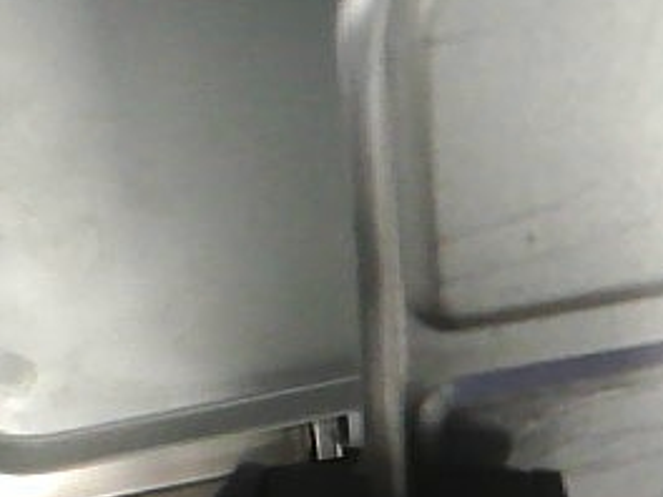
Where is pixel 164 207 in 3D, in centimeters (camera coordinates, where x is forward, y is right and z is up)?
(37.3, -5.0, 1.2)

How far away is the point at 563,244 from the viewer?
0.127 m

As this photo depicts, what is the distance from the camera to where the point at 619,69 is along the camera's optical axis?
125mm

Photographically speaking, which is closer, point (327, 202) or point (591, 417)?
point (591, 417)

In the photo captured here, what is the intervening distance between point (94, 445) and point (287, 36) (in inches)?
5.35

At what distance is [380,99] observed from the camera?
0.388 feet

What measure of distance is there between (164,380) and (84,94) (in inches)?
3.47

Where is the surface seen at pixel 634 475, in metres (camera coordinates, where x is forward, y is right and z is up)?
(0.138, 0.034, -0.026)

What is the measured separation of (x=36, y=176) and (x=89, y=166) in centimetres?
1.5

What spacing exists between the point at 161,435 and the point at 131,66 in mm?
111

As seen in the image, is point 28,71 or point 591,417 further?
point 28,71

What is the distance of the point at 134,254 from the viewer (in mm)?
370

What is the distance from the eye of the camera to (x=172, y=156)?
376 mm

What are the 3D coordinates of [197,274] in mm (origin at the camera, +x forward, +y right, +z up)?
(373, -40, -8)

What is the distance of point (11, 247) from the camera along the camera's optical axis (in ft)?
1.187

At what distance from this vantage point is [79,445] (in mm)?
360

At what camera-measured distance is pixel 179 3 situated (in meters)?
0.379

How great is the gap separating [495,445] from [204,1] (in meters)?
0.274

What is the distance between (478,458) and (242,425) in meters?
0.243

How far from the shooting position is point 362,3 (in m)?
0.116

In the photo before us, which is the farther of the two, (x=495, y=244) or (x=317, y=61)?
(x=317, y=61)
